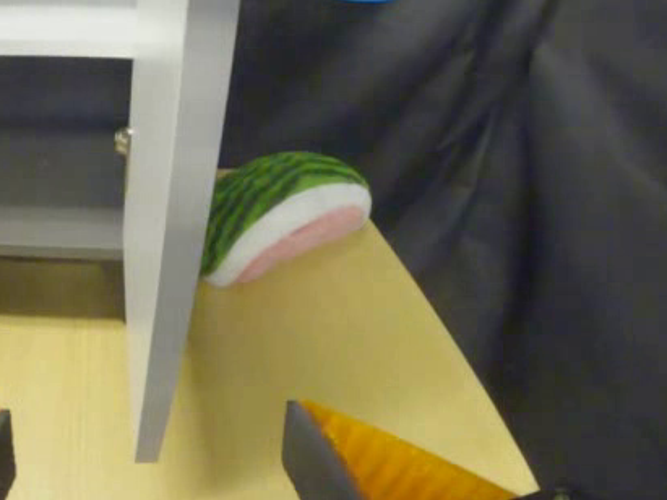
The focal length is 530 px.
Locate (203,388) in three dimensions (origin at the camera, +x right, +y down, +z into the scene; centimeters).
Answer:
(-12.4, 16.2, 50.2)

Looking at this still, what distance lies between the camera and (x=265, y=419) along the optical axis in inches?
19.53

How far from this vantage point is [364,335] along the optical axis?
63.2 centimetres

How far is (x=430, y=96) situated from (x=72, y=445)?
741mm

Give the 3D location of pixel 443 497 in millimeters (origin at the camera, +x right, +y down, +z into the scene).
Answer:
(31, 62, 105)

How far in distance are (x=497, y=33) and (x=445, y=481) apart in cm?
83.6

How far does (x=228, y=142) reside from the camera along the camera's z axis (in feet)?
2.43

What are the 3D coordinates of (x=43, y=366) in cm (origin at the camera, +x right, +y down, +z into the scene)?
(-29.0, 14.6, 46.4)

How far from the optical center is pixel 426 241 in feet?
3.25

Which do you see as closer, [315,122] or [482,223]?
[315,122]

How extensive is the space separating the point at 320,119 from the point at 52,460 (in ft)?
2.04

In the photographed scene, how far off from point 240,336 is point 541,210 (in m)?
0.61

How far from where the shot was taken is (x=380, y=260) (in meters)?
0.77

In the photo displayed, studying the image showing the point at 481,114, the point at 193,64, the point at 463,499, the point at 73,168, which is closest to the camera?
the point at 463,499

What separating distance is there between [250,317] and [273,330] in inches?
1.29

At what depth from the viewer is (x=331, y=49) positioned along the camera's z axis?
2.315ft

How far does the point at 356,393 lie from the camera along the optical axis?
0.56 m

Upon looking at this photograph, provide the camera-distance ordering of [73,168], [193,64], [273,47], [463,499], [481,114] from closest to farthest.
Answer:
[463,499]
[193,64]
[73,168]
[273,47]
[481,114]

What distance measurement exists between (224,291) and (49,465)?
1.038ft

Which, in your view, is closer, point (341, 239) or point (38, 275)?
point (38, 275)

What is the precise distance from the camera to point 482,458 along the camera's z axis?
0.52m

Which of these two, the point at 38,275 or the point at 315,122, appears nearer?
the point at 38,275

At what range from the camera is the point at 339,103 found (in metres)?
0.75
